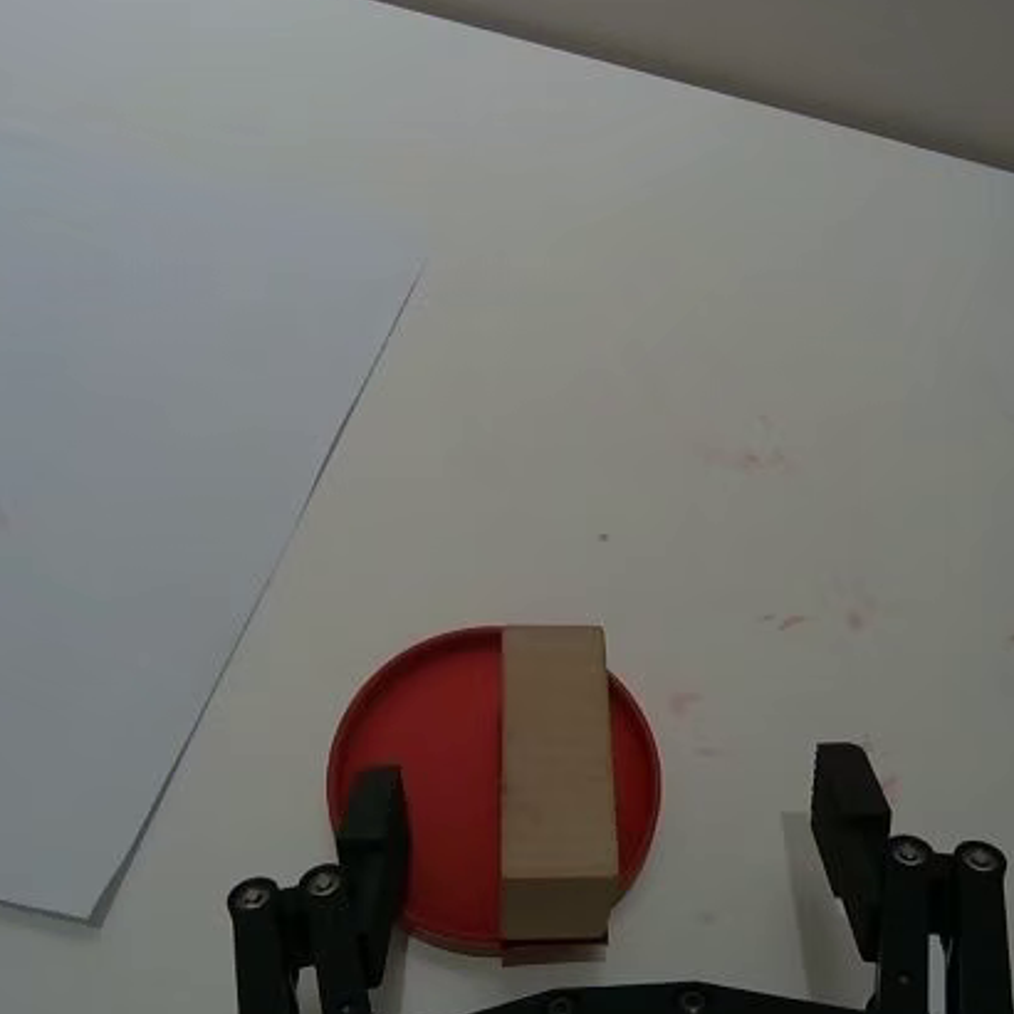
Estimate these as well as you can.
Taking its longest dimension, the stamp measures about 5.6 centimeters.
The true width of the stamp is 1.9 centimeters.
